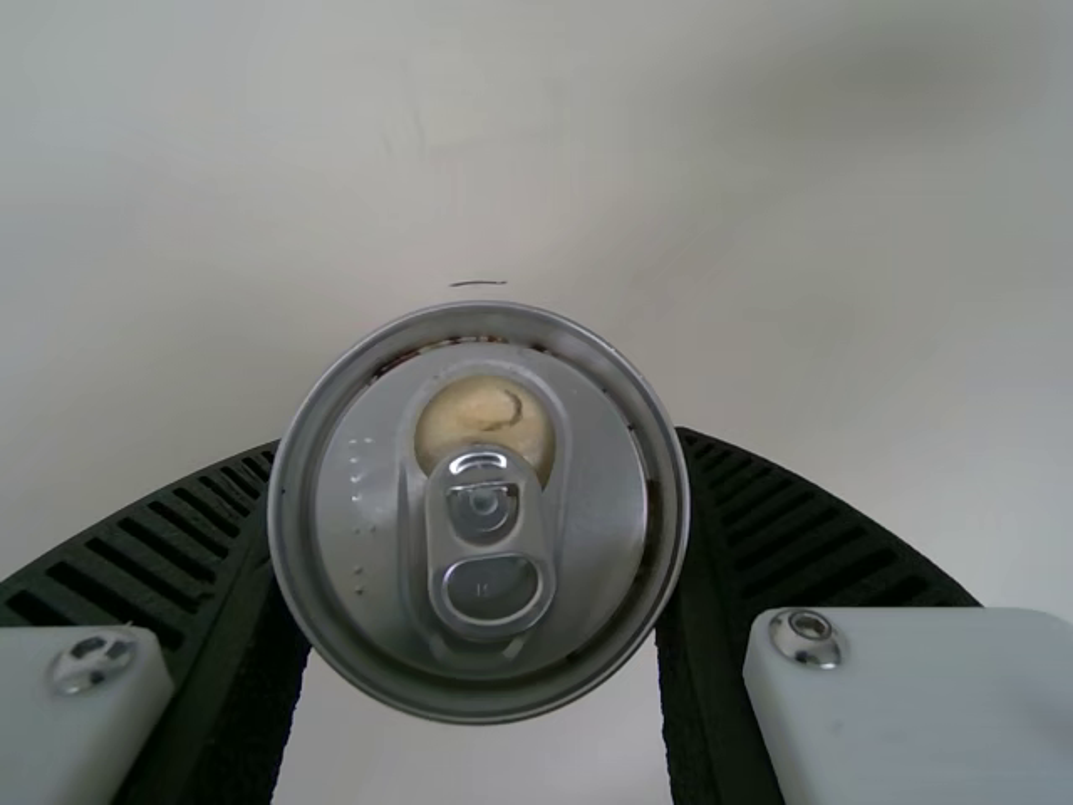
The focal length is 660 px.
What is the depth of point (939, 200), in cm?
30.3
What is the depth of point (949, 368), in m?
0.280
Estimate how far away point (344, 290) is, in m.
0.269
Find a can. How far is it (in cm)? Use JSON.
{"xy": [482, 577], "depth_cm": 9.0}
